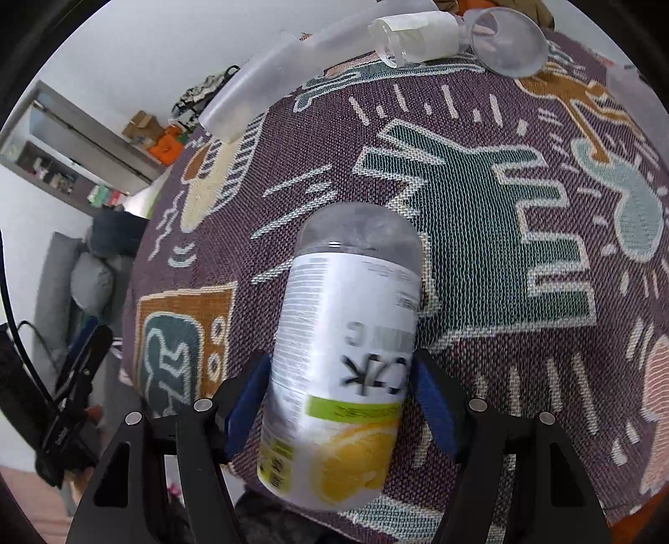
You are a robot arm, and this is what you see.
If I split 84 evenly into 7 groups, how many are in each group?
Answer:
12
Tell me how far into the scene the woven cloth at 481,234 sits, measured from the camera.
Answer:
13.4 centimeters
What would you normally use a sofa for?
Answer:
Sitting or lounging
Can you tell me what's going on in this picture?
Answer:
A black and blue gripper is around a clear-ended container with a lemon label, above a purple woven cloth with green, orange and white patterns, with more clear plastic containers at the far edge and a grey sofa in the background.
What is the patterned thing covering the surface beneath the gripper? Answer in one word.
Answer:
Cloth
